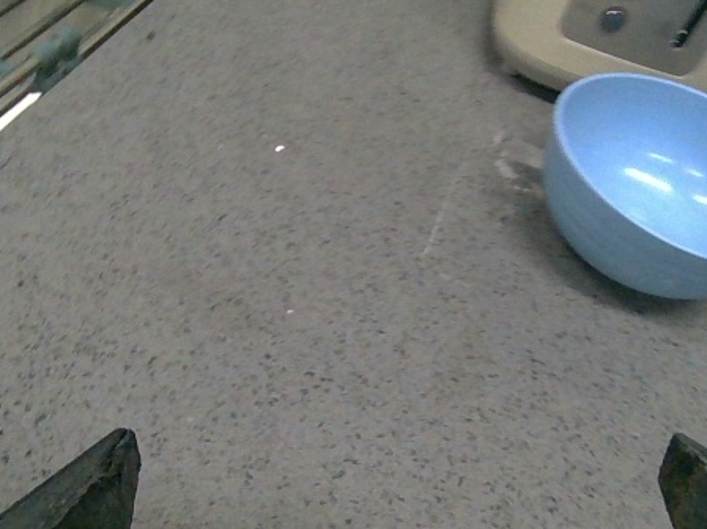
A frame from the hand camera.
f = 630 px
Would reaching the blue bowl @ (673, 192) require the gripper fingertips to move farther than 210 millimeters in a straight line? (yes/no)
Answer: Yes.
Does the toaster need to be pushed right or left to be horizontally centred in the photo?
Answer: left
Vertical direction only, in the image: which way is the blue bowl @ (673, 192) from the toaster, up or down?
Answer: down
